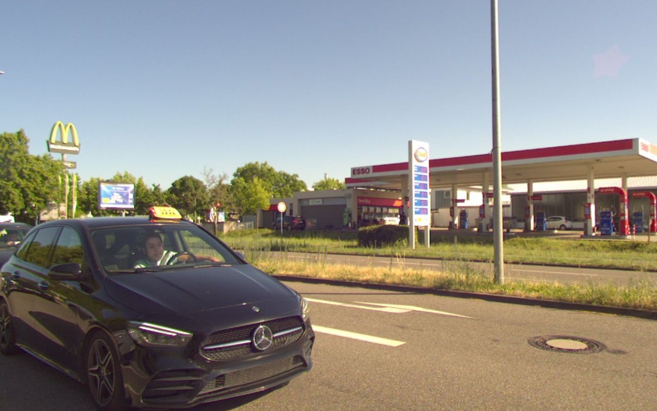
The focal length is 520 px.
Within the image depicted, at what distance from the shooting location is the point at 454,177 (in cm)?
4473

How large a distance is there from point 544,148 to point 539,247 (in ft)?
24.3

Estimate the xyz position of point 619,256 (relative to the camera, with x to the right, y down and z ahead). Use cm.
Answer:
(1333, 226, 2298)

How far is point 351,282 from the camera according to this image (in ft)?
36.9

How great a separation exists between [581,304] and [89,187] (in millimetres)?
80627

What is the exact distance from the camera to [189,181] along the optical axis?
73511 millimetres

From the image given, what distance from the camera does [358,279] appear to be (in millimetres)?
11278

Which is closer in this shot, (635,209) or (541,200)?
(635,209)

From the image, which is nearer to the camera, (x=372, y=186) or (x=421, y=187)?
(x=421, y=187)

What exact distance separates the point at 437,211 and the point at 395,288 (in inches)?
2264

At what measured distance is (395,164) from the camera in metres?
42.5

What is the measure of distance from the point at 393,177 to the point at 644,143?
2002 centimetres

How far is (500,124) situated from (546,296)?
3.21 m

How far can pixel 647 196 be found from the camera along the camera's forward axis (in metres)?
40.0

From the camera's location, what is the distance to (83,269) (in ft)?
14.9

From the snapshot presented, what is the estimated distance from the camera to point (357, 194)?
55.0 m

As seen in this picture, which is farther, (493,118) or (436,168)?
(436,168)

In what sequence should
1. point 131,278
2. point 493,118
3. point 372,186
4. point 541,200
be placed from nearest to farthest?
point 131,278 → point 493,118 → point 541,200 → point 372,186

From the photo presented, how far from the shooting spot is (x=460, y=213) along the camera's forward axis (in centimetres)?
6418

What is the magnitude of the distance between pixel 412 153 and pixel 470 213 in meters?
34.8

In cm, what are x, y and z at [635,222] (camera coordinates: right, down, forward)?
(2476, 134, 4041)

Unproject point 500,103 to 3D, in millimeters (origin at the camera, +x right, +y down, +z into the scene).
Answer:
(3284, -1891, 9724)

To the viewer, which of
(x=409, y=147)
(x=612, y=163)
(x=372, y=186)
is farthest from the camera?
(x=372, y=186)
